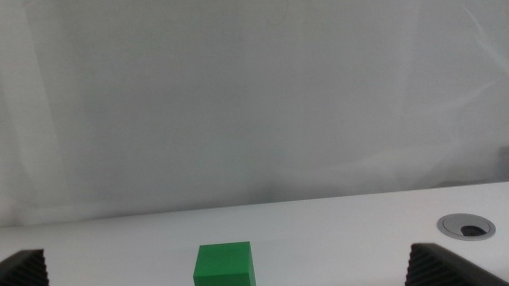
Q1. How far is the green cube at (224, 275) in front of your fingers, counting only the direction they point? (in m)
A1. 0.215

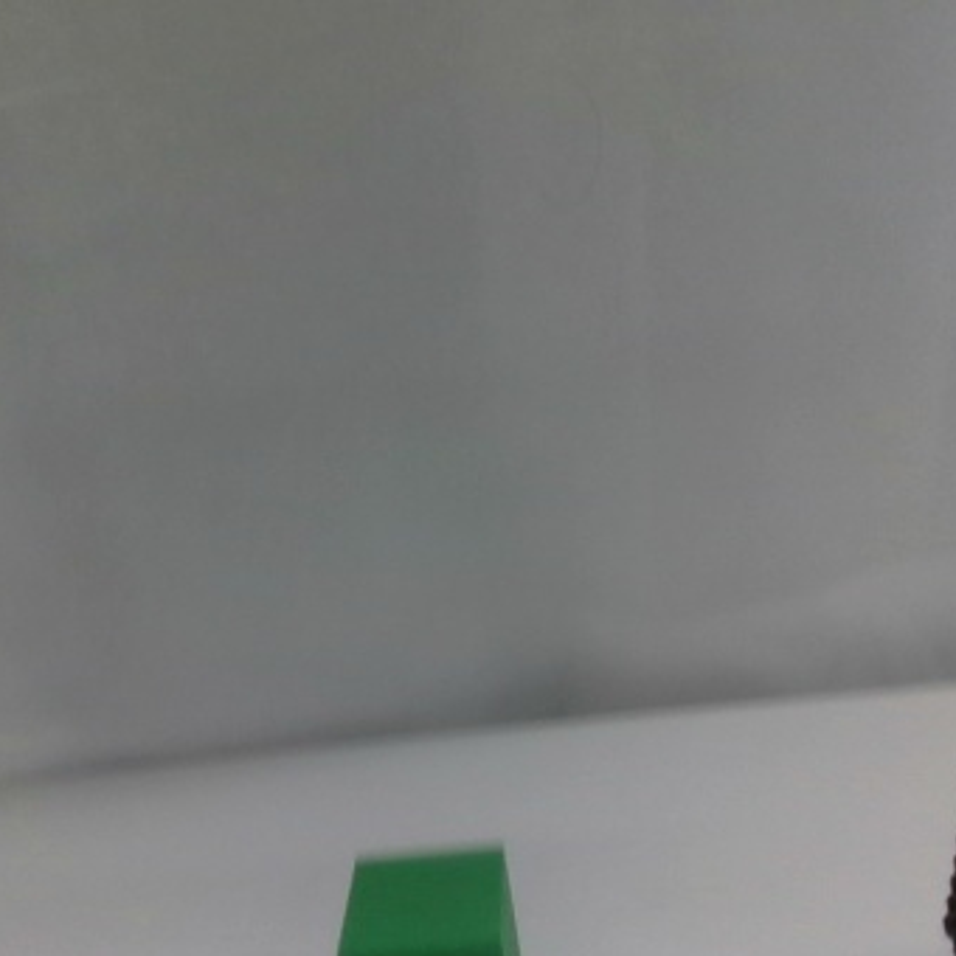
Q2. How far is the green cube at (428, 943) in front of your fingers, counting only the direction they point? (in m)
A2. 0.204

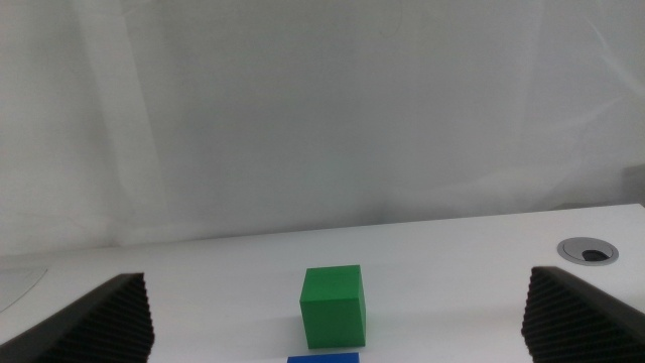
Q3. How far is the green cube at (333, 298) in front of your fingers, counting only the direction they point? (in m)
A3. 0.215

